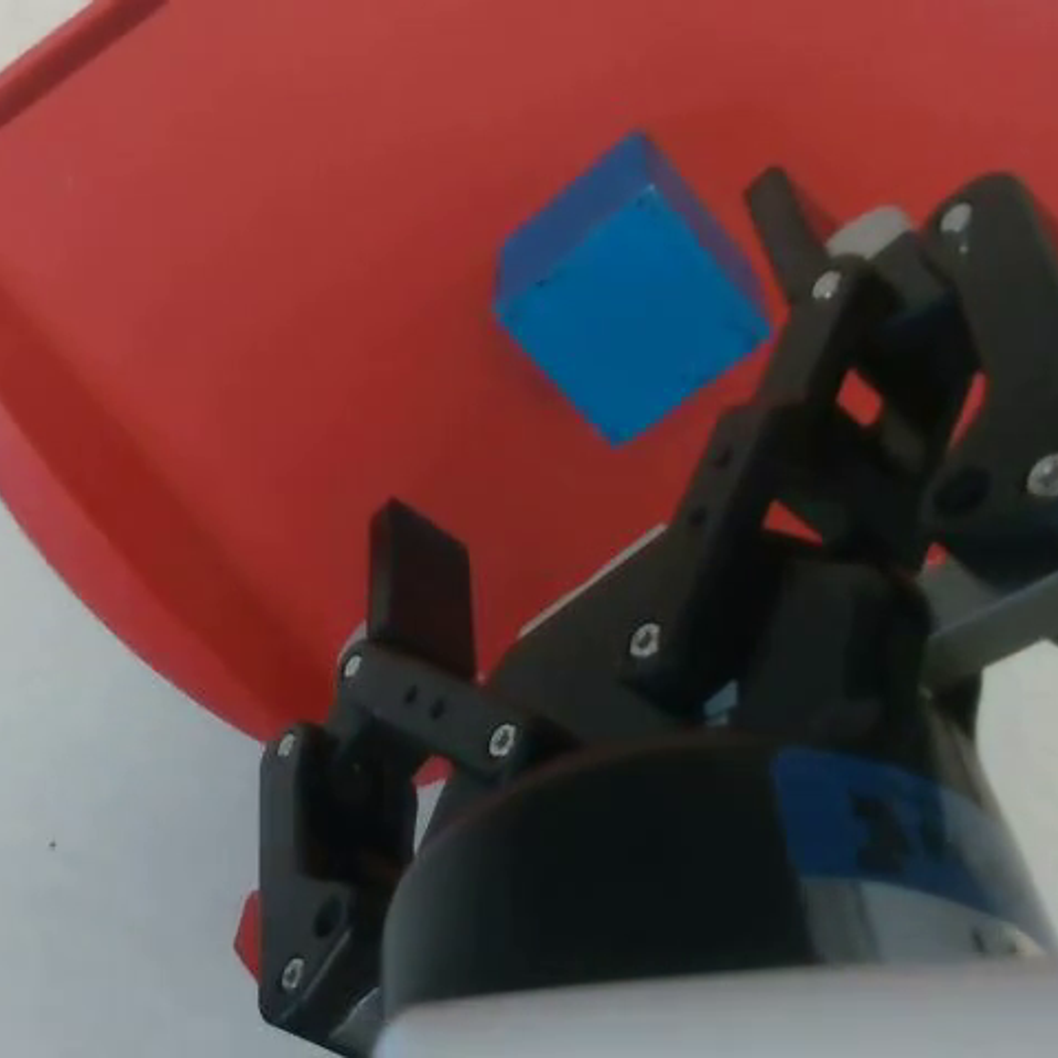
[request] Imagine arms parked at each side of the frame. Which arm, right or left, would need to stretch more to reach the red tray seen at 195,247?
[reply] right
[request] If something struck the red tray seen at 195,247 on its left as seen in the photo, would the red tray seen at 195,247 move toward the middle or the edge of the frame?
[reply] the middle
